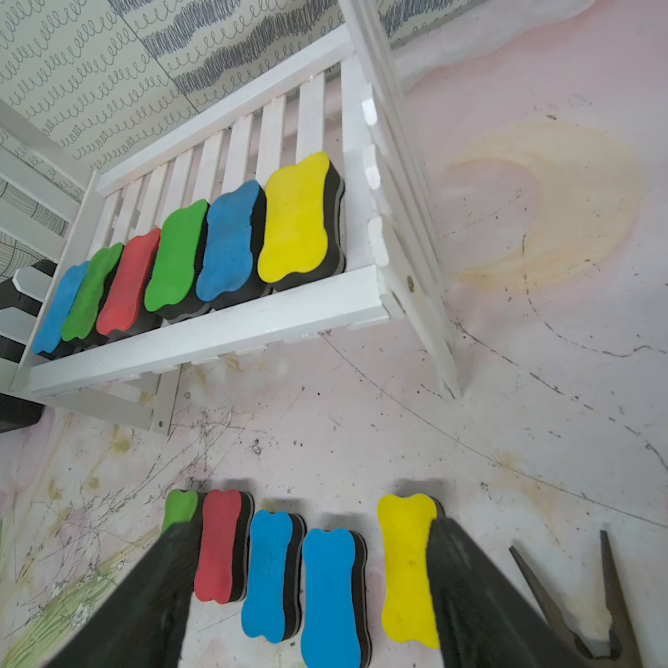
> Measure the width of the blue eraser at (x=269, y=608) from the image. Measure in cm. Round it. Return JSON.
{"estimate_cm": 4}
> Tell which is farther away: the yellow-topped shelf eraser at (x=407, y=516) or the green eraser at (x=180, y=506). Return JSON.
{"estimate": "green eraser"}
